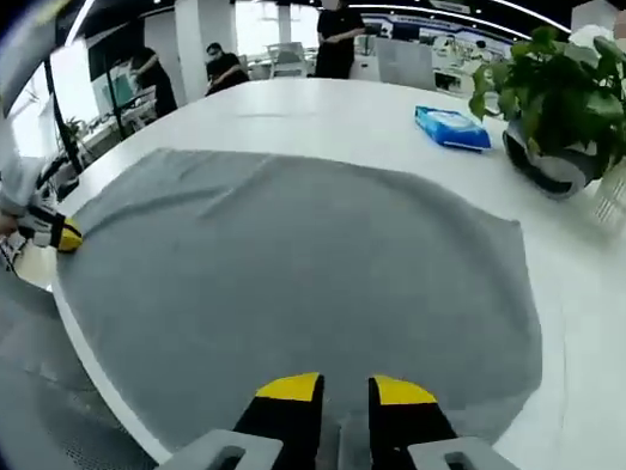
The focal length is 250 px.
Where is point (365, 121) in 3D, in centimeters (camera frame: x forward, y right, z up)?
(47.4, 10.2, 23.6)

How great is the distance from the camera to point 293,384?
3.44 inches

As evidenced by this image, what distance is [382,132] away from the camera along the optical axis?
0.423 metres

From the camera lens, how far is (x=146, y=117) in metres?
1.779

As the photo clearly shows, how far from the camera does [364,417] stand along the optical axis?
0.114m

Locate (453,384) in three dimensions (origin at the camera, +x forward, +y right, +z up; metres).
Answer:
(0.119, 0.086, -0.093)

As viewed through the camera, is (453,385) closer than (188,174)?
Yes

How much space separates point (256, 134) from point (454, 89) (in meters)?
2.329

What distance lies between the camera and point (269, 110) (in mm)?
586

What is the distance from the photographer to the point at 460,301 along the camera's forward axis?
6.44 inches

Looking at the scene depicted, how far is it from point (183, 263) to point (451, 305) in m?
0.233

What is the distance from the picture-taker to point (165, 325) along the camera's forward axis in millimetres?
167

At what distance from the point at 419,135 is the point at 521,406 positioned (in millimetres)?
446

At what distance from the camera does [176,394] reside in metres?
0.128

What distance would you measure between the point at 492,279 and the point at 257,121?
0.532 m

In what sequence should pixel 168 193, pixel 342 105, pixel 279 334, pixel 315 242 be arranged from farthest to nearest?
pixel 342 105
pixel 168 193
pixel 315 242
pixel 279 334

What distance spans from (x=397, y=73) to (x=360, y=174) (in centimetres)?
140.6

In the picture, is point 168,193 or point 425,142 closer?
point 168,193

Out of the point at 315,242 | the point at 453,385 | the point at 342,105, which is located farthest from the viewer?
the point at 342,105

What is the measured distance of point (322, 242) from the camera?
0.221 m

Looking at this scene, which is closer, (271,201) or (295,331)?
(295,331)

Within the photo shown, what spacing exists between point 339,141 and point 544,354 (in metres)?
0.392

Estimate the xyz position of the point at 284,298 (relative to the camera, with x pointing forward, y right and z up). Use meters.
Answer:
(0.181, -0.022, -0.046)
